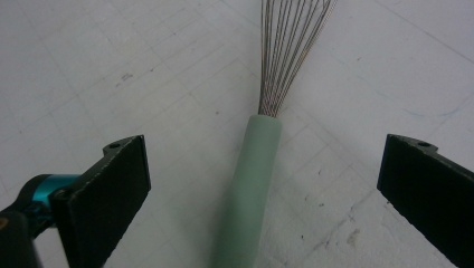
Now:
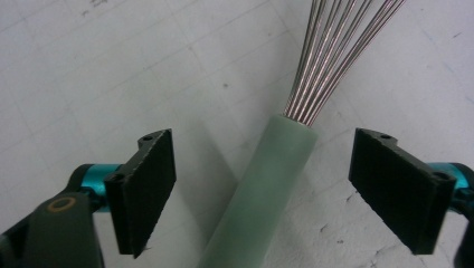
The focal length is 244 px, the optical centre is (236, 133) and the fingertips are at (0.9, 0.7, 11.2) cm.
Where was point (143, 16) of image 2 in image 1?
[157, 80]
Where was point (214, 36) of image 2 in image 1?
[205, 84]
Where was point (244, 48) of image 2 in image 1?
[226, 88]
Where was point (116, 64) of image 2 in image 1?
[141, 112]
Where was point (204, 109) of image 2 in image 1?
[204, 130]
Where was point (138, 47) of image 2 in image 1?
[155, 99]
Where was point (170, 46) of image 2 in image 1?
[176, 95]
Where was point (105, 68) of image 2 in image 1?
[133, 116]
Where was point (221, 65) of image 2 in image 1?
[212, 100]
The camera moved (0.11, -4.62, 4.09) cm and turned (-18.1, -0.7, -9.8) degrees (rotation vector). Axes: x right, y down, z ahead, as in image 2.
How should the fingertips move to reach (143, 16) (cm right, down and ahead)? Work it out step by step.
Match in image 1: (157, 80)
Lens distortion: small
Corrected for the turn = (157, 80) rotated by (18.1, 0.7, 9.8) degrees = (168, -24)
Disparity in y = -24 - 16 = -40 px
Pixels from centre = -24 - 133 = -157 px
Depth = (focal length × move down - pixels from centre × move ahead) / disparity = (244 × (-4.62) - (-157) × 4.09) / (-40) = (-1127.28 - (-642.13)) / (-40) = -485.15 / (-40) = 12.1 cm
Right of the camera = (x - centre x) × depth / focal length = (143 - 236) × 12.1 / 244 = -4.6 cm
Down from the camera = (y - centre y) × depth / focal length = (16 - 133) × 12.1 / 244 = -5.8 cm
From the fingertips = (right, down, depth) - fingertips = (-4.6, -5.8, 12.1) - (0.9, 0.7, 11.2) = (-5.5, -6.5, 0.9) cm
Would closing now pinch that exact spot? no
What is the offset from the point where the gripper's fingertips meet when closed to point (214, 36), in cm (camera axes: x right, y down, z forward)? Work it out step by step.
Match in image 1: (205, 84)
Lens distortion: small
Corrected for the turn = (205, 84) rotated by (18.1, 0.7, 9.8) degrees = (221, -9)
Disparity in y = -9 - 36 = -45 px
Pixels from centre = -9 - 133 = -142 px
Depth = (focal length × move down - pixels from centre × move ahead) / disparity = (244 × (-4.62) - (-142) × 4.09) / (-45) = (-1127.28 - (-580.78)) / (-45) = -546.5 / (-45) = 12.1 cm
Right of the camera = (x - centre x) × depth / focal length = (214 - 236) × 12.1 / 244 = -1.1 cm
Down from the camera = (y - centre y) × depth / focal length = (36 - 133) × 12.1 / 244 = -4.8 cm
From the fingertips = (right, down, depth) - fingertips = (-1.1, -4.8, 12.1) - (0.9, 0.7, 11.2) = (-2.0, -5.5, 0.9) cm
Would closing now pinch that exact spot? no
